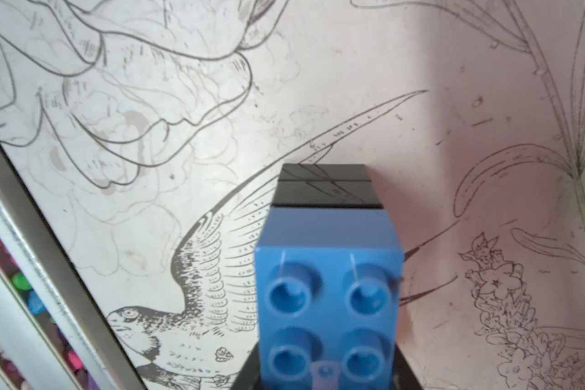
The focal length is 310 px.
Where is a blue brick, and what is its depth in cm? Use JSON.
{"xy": [330, 257], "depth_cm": 6.6}
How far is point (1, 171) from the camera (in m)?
0.12
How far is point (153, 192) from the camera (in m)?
0.12
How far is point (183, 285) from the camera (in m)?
0.13
